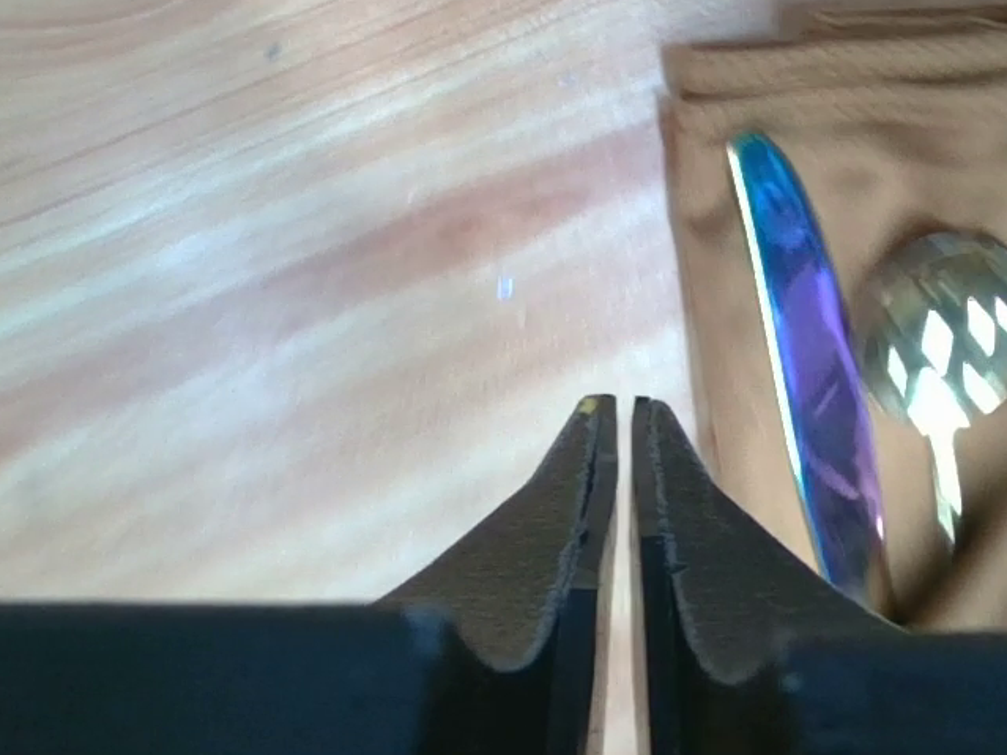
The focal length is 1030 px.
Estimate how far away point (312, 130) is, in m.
0.20
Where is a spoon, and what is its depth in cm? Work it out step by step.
Location: (949, 322)
Endpoints: (857, 342), (1001, 402)
Size in pixels = √((1001 - 857)² + (402 - 342)²) = 156 px
True size ≈ 3.5 cm
Depth = focal length · true size / size in pixels = 1030 · 3.5 / 156 = 23.1 cm
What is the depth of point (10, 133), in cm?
19.0
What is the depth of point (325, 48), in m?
0.20
